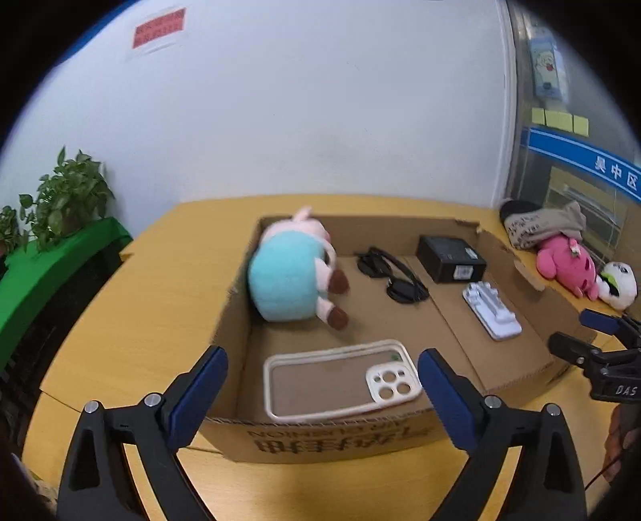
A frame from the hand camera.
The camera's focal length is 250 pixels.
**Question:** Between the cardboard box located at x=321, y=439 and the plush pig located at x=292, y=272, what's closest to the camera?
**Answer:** The cardboard box

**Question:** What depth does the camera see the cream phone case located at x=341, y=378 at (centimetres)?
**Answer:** 21.8 centimetres

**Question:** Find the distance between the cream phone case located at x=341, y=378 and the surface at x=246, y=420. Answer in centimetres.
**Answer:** 9.5 centimetres

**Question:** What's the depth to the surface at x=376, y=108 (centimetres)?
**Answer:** 62.4 centimetres

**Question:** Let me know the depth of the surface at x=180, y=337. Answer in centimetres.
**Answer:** 26.3 centimetres

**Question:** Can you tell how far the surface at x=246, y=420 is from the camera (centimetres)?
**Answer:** 17.6 centimetres

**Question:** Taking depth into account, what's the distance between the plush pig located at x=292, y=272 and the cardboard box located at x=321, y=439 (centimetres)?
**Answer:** 14.3 centimetres

